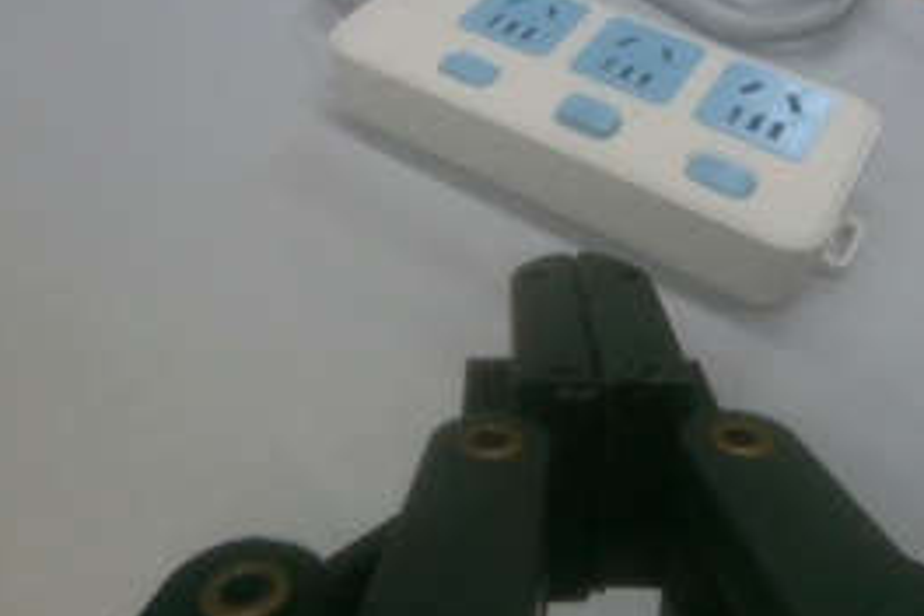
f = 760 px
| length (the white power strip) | 6.9 inches. |
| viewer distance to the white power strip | 8.5 inches. |
